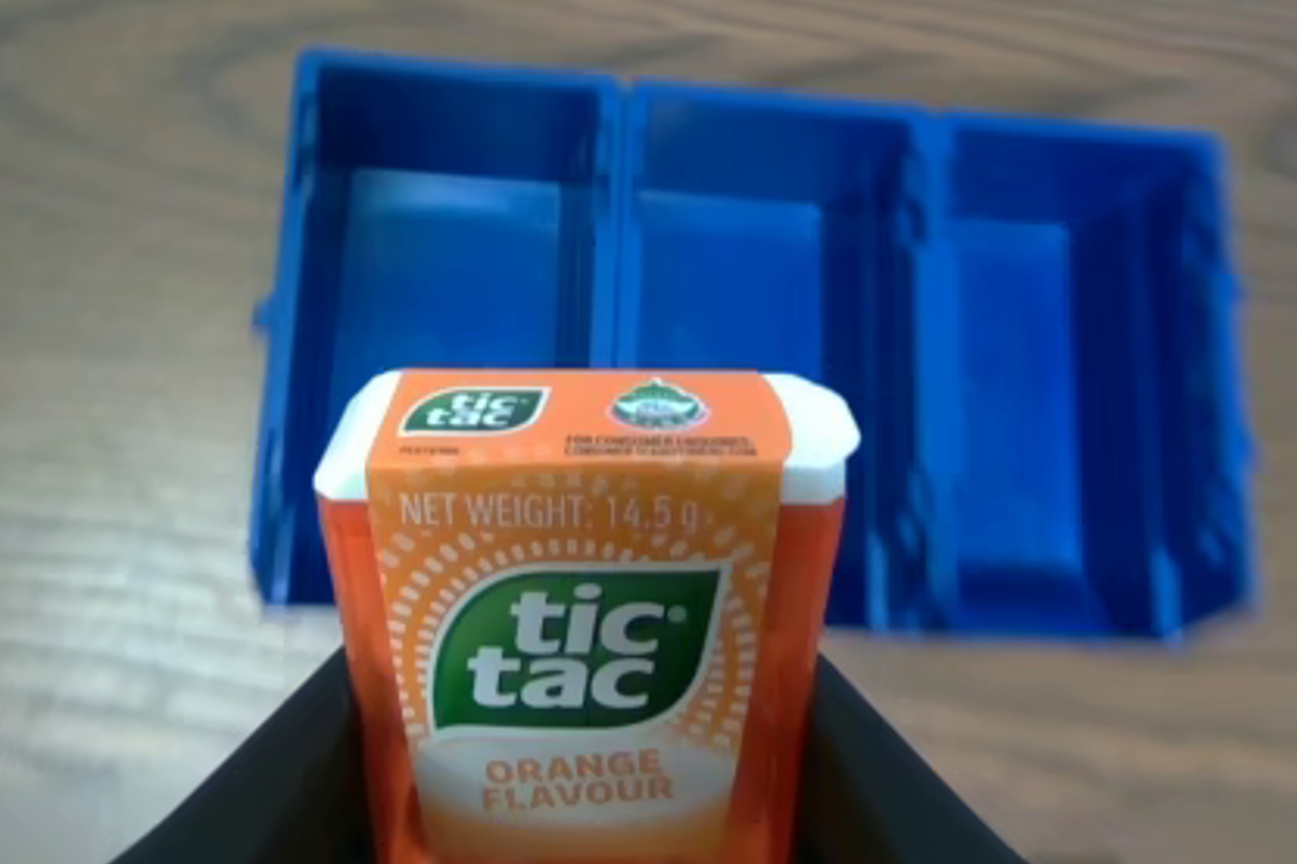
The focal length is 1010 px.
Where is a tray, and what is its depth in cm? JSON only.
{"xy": [933, 294], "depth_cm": 30.6}
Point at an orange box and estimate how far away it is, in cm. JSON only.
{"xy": [578, 519], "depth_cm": 6.7}
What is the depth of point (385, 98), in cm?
31.6
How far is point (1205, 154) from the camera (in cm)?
32.3
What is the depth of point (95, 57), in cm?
37.8
